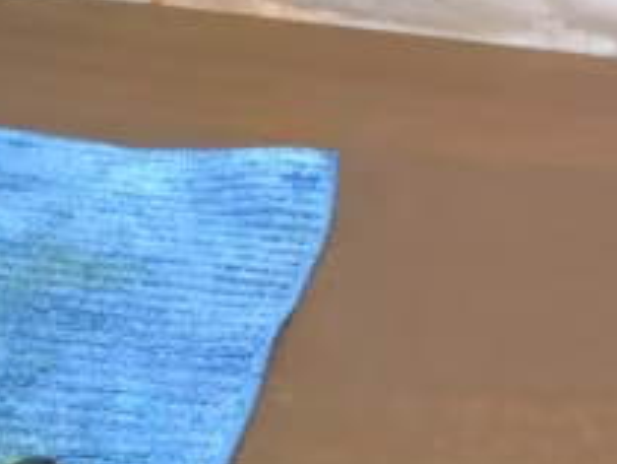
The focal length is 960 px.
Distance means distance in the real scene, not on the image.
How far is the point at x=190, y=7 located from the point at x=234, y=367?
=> 32.5 cm
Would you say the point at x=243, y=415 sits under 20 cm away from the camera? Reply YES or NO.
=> NO
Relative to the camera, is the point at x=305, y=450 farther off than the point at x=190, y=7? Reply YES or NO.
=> NO
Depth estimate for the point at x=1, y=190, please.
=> 44.0 cm
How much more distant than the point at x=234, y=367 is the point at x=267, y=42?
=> 22.5 cm
